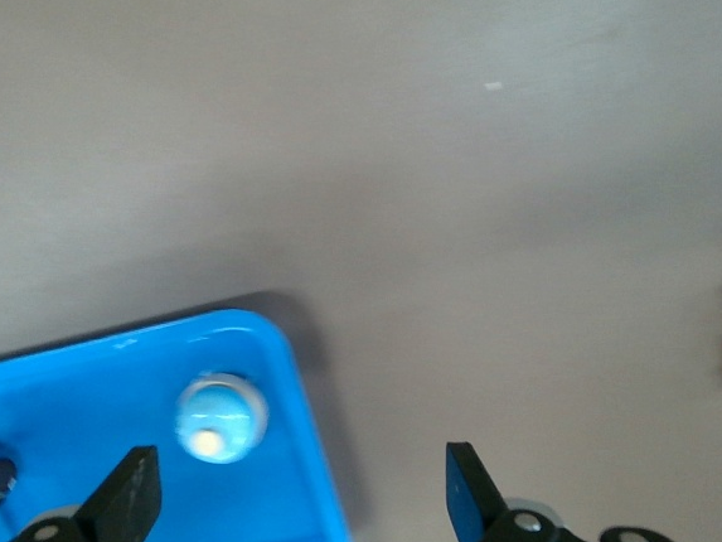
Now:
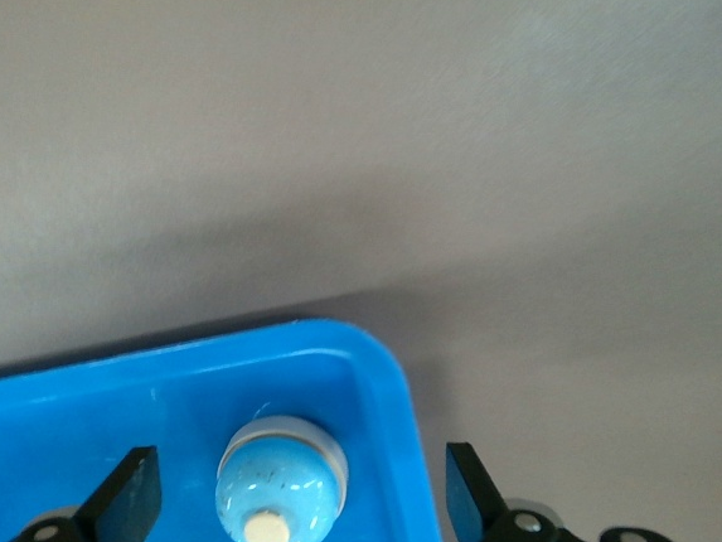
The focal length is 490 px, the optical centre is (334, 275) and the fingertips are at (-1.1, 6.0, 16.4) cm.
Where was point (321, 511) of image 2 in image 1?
[244, 432]
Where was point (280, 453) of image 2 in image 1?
[217, 396]
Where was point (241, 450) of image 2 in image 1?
[194, 394]
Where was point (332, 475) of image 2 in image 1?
[251, 410]
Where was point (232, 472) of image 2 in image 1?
[186, 407]
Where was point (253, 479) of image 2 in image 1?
[200, 411]
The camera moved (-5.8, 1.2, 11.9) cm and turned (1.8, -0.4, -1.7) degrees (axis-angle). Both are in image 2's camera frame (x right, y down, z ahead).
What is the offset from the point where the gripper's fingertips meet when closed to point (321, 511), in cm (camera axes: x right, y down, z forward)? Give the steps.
In image 1: (244, 432)
Lens distortion: small
With the camera's turn undone = (244, 432) rotated by (-1.8, 0.4, 1.7) degrees = (242, 446)
Shift in x = 242 - 321 = -79 px
Pixels from centre = 242 - 334 = -92 px
Depth = (focal length × move right - pixels from centre × move ahead) / shift = (490 × (-5.8) - (-92) × 11.9) / (-79) = (-2842 - (-1094.8)) / (-79) = -1747.2 / (-79) = 22.1 cm
Right of the camera = (x - centre x) × depth / focal length = (321 - 334) × 22.1 / 490 = -0.6 cm
Down from the camera = (y - centre y) × depth / focal length = (511 - 275) × 22.1 / 490 = 10.6 cm
Offset = (right, down, depth) - fingertips = (-0.6, 10.6, 22.1) - (-1.1, 6.0, 16.4) = (0.5, 4.6, 5.7) cm
Between the fingers? no
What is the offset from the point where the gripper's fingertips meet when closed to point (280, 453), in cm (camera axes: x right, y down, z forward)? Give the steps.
In image 1: (217, 396)
Lens distortion: small
With the camera's turn undone = (217, 396) rotated by (-1.8, 0.4, 1.7) degrees = (216, 409)
Shift in x = 216 - 280 = -64 px
Pixels from centre = 216 - 334 = -118 px
Depth = (focal length × move right - pixels from centre × move ahead) / shift = (490 × (-5.8) - (-118) × 11.9) / (-64) = (-2842 - (-1404.2)) / (-64) = -1437.8 / (-64) = 22.5 cm
Right of the camera = (x - centre x) × depth / focal length = (280 - 334) × 22.5 / 490 = -2.5 cm
Down from the camera = (y - centre y) × depth / focal length = (453 - 275) × 22.5 / 490 = 8.2 cm
Offset = (right, down, depth) - fingertips = (-2.5, 8.2, 22.5) - (-1.1, 6.0, 16.4) = (-1.4, 2.2, 6.1) cm
Between the fingers? no
